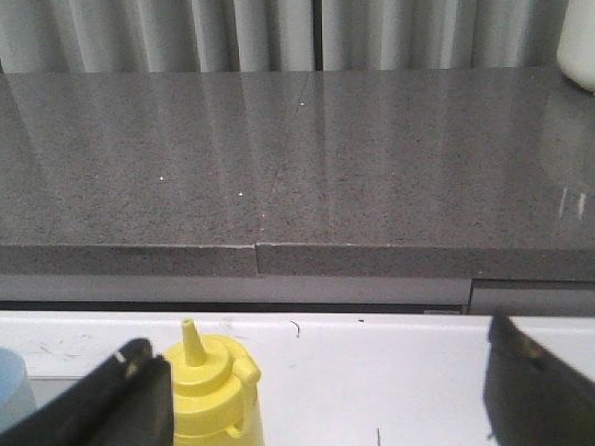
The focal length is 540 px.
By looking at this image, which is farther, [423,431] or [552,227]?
[552,227]

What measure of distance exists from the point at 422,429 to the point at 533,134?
475mm

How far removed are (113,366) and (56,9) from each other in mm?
1210

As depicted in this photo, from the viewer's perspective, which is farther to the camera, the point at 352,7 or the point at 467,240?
the point at 352,7

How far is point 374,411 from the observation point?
48.1cm

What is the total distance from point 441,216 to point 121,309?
1.226ft

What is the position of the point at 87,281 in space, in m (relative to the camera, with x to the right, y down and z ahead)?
(-0.231, 0.064, 0.604)

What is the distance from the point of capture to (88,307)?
2.053 feet

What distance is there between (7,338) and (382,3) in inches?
32.30

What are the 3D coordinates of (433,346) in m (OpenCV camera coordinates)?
(0.138, 0.126, 0.546)

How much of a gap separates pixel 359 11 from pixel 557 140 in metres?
0.488

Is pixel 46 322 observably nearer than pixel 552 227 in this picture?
No

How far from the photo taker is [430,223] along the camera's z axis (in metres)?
0.569

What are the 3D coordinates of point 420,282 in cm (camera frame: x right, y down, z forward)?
(13.0, 6.3, 56.9)

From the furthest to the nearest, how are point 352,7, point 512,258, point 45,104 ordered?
point 352,7 → point 45,104 → point 512,258

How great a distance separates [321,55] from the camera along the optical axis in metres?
1.089

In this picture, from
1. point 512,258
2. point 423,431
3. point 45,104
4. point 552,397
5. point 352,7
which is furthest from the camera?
point 352,7

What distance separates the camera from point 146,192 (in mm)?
659

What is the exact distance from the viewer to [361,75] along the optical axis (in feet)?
3.342

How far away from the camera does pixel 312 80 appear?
1002 millimetres

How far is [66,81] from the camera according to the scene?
1.041 meters

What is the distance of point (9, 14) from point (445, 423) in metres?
1.110

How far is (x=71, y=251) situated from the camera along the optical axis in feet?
1.878
